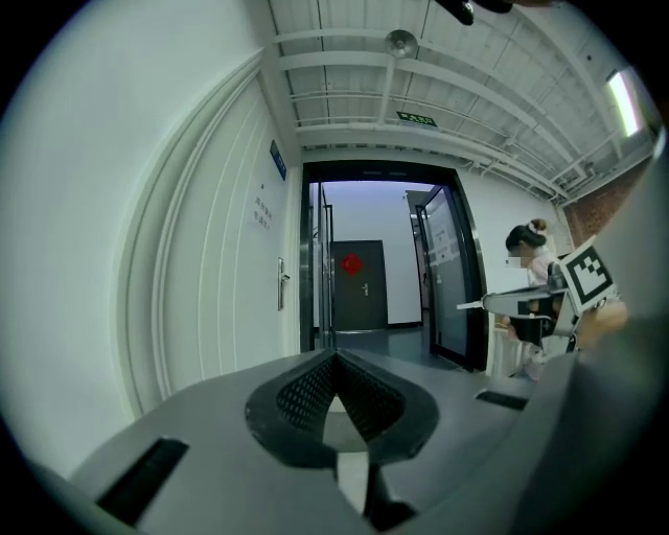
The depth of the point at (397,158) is 164.9 centimeters.
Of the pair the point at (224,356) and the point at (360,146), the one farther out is the point at (360,146).
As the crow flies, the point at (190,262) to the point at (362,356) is 45.8 centimeters.
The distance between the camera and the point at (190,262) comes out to 32.8 centimeters.
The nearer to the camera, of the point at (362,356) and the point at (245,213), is the point at (362,356).
